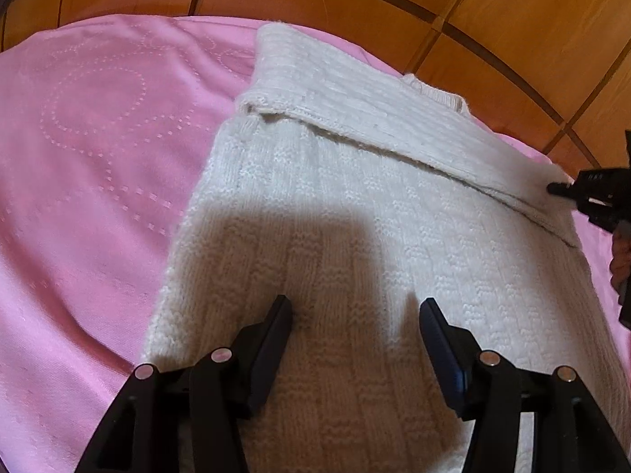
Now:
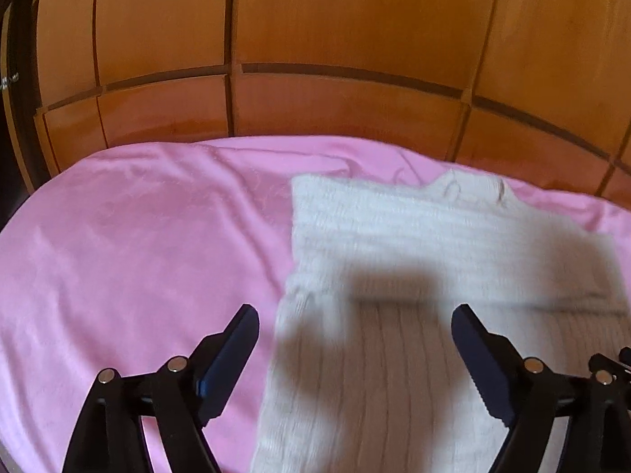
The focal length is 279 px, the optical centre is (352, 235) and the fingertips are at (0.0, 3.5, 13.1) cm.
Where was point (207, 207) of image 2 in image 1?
[155, 53]
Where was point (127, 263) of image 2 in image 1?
[54, 95]
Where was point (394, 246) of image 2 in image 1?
[362, 94]
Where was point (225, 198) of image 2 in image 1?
[176, 49]
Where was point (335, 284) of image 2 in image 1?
[296, 103]
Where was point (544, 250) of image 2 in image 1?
[503, 157]
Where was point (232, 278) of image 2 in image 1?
[171, 103]
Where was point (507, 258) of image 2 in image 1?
[472, 145]
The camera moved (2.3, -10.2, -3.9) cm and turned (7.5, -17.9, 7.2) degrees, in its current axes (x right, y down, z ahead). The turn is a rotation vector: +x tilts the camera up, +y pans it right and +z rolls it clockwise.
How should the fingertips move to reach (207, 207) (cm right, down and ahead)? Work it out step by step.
Same point in image 1: (155, 53)
Lens distortion: too large to triangulate
Estimated depth ~ 30.7 cm
Right of the camera ~ -17.7 cm
Down from the camera ~ -3.4 cm
Offset = (right, down, depth) - fingertips = (-17.7, -3.4, 30.7) - (0.0, 3.5, 13.1) = (-17.7, -6.9, 17.6) cm
Would the fingertips close on that exact spot? no
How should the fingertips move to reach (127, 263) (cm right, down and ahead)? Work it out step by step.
Same point in image 1: (54, 95)
Lens distortion: too large to triangulate
Estimated depth ~ 23.1 cm
Right of the camera ~ -24.7 cm
Down from the camera ~ 3.1 cm
Offset = (right, down, depth) - fingertips = (-24.7, 3.1, 23.1) - (0.0, 3.5, 13.1) = (-24.7, -0.4, 10.0) cm
Would the fingertips close on that exact spot? no
